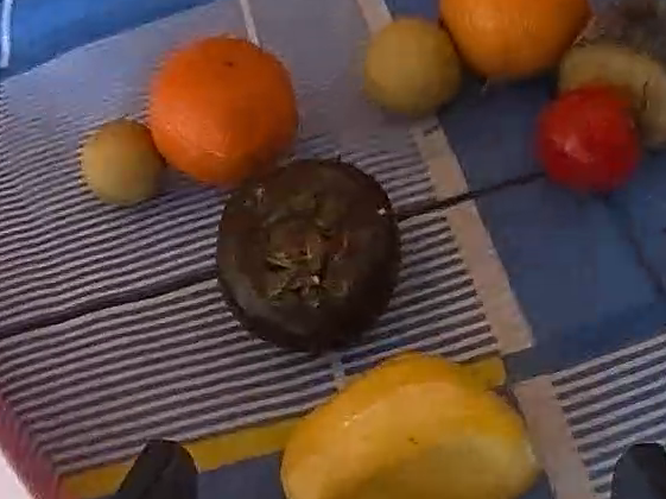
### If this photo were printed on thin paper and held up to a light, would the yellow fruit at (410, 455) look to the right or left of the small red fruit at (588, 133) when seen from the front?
Left

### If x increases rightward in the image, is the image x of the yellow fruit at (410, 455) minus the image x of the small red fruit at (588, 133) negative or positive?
Negative

